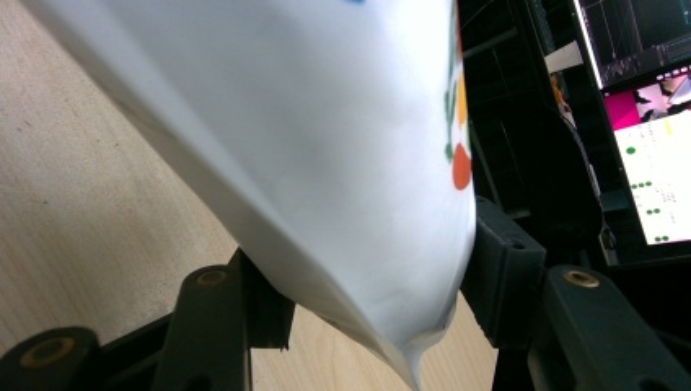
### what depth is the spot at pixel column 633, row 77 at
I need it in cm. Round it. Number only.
161

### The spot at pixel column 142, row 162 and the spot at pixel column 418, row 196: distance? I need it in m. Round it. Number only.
0.13

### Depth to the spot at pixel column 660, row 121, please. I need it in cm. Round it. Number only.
161

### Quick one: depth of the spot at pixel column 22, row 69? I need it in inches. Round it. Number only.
5

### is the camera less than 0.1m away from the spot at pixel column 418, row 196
Yep

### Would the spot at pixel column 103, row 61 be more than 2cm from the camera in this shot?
Yep

